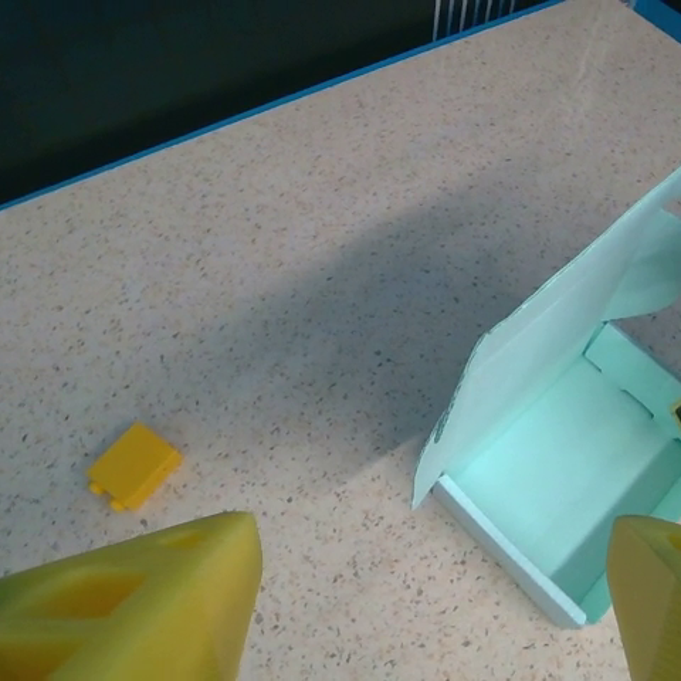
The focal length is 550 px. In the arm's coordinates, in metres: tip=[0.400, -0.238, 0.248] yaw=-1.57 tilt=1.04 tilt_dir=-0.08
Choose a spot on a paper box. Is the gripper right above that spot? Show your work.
Paper box: at (556, 440)
Where the gripper would land: (379, 639)
Error right in the image ≈ 0.107 m
Error up in the image ≈ 0.115 m
Image right, in the arm's axes = (cos(yaw), sin(yaw)) = (cos(-1.57), sin(-1.57)) = (0.001, -1.000)
Image up, in the arm's axes = (-sin(yaw), cos(yaw)) = (1.000, 0.001)
Move = error right × image right + error up × image up = 0.107 × (0.001, -1.000) + 0.115 × (1.000, 0.001) = (0.115, -0.107) m
Goal = tip + move = (0.400, -0.238) + (0.115, -0.107) = (0.515, -0.345) m
Length of the move = √(0.115² + (-0.107)²) = 0.157 m
Lined up (within 0.02 m)? 0.157 ≥ 0.02, so no
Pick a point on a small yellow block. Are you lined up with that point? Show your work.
Small yellow block: at (139, 460)
Where the gripper would land: (379, 639)
Error right in the image ≈ -0.139 m
Error up in the image ≈ 0.085 m
Image right, in the arm's axes = (cos(yaw), sin(yaw)) = (cos(-1.57), sin(-1.57)) = (0.001, -1.000)
Image up, in the arm's axes = (-sin(yaw), cos(yaw)) = (1.000, 0.001)
Move = error right × image right + error up × image up = -0.139 × (0.001, -1.000) + 0.085 × (1.000, 0.001) = (0.085, 0.139) m
Goal = tip + move = (0.400, -0.238) + (0.085, 0.139) = (0.485, -0.099) m
Length of the move = √(0.085² + 0.139²) = 0.163 m
Lined up (within 0.02 m)? 0.163 ≥ 0.02, so no
